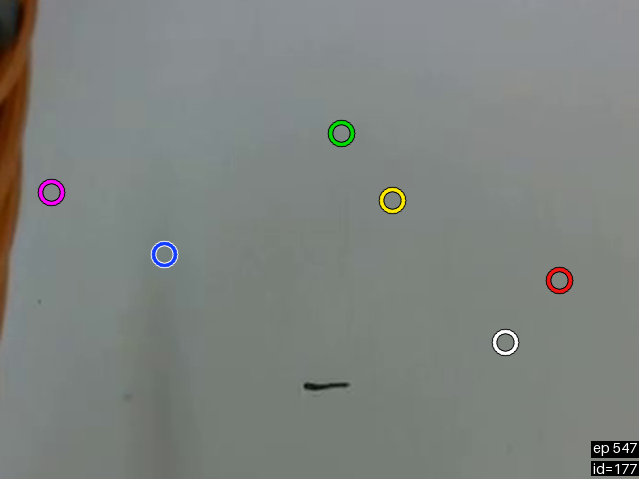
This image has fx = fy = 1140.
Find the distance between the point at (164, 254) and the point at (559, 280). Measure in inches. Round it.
approximately 5 inches

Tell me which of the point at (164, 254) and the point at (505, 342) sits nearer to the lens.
the point at (505, 342)

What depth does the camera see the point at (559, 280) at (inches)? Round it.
approximately 12 inches

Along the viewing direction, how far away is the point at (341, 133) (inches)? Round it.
approximately 14 inches

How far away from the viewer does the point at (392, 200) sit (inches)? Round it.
approximately 13 inches

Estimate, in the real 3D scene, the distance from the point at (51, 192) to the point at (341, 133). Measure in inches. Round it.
approximately 4 inches

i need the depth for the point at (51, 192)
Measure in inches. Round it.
approximately 15 inches

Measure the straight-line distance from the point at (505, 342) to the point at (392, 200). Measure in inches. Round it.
approximately 2 inches

